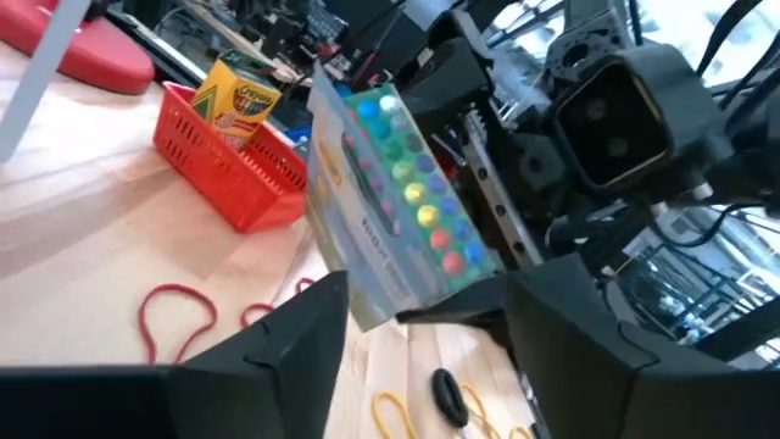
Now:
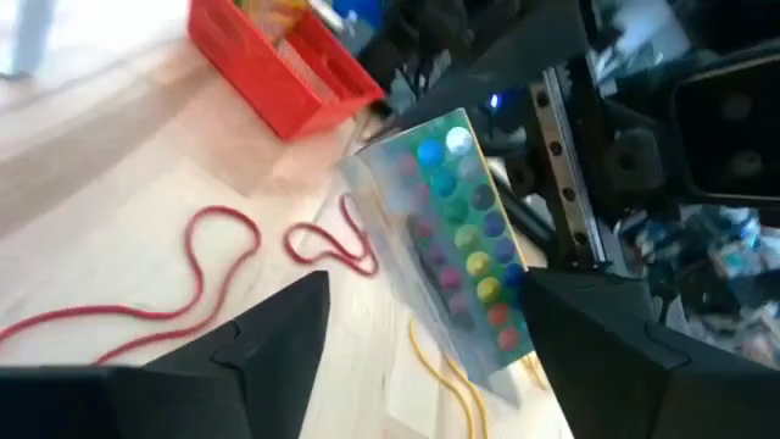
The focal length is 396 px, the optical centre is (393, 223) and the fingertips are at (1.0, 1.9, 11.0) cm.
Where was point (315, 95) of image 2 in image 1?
[271, 186]
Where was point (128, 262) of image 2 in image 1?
[80, 330]
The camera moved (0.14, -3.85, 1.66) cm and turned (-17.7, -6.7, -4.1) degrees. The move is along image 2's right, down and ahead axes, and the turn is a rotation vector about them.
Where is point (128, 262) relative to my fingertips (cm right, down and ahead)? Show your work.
Match in image 1: (80, 330)
Lens distortion: small
With the camera's turn undone = (80, 330) rotated by (17.7, 6.7, 4.1) degrees = (154, 183)
Parallax in y = 183 − 262 = -79 px
Pixels from centre = 183 − 223 = -40 px
Depth = (focal length × move down − pixels from centre × move ahead) / parallax = (396 × (-3.85) − (-40) × 1.66) / (-79) = (-1524.6 − (-66.4)) / (-79) = -1458.2 / (-79) = 18.5 cm
Right of the camera = (x − centre x) × depth / focal length = (128 − 393) × 18.5 / 396 = -12.4 cm
Down from the camera = (y − centre y) × depth / focal length = (262 − 223) × 18.5 / 396 = 1.8 cm
From the fingertips = (right, down, depth) − fingertips = (-12.4, 1.8, 18.5) − (1.0, 1.9, 11.0) = (-13.4, -0.1, 7.5) cm
Would closing now pinch that exact spot? no
